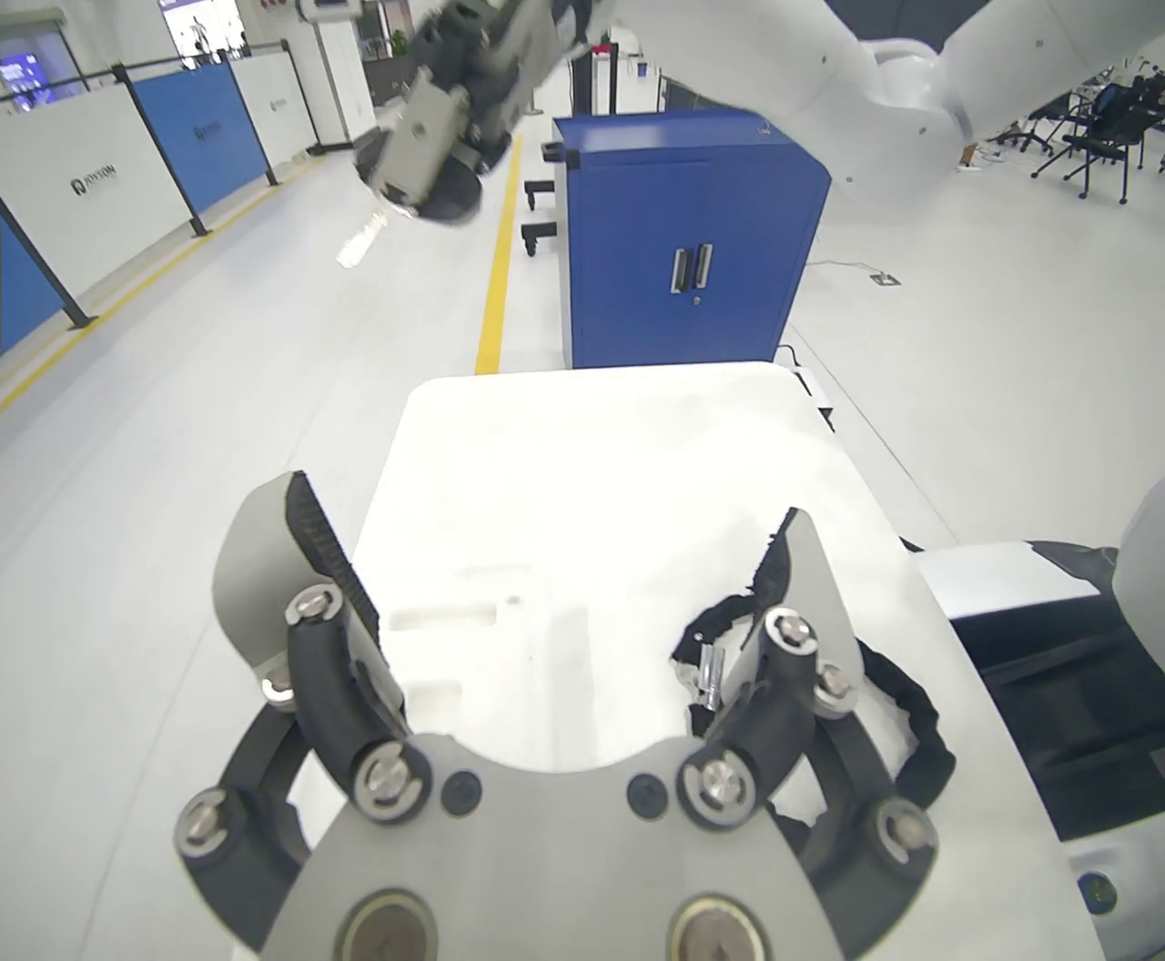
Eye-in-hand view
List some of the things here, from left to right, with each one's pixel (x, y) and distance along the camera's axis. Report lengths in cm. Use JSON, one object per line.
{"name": "blue barrier panel", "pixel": [199, 118], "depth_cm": 322.1}
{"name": "white barrier panel", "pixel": [272, 97], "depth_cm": 407.0}
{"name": "white barrier panel", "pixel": [339, 46], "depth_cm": 432.7}
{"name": "blue metal cabinet", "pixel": [684, 237], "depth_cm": 105.6}
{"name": "small metal cylinder", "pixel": [710, 676], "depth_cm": 34.6}
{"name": "black fabric strap", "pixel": [927, 771], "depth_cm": 29.8}

